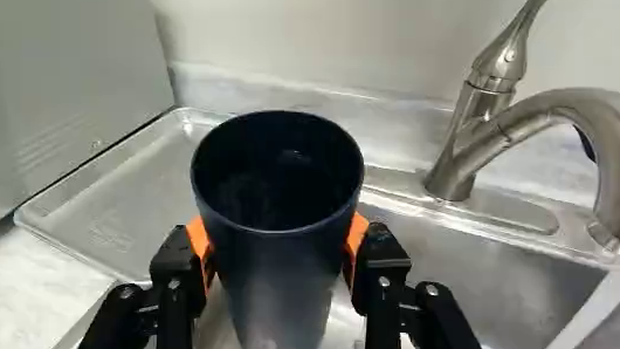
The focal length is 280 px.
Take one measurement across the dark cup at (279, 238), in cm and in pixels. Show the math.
True size ≈ 6.3 cm
Endpoints: (215, 259), (352, 216)
Apparent size = √((352 - 215)² + (259 - 216)²) = 144 px
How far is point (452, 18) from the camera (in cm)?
35.8
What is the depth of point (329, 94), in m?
0.456
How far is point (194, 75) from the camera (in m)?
0.539
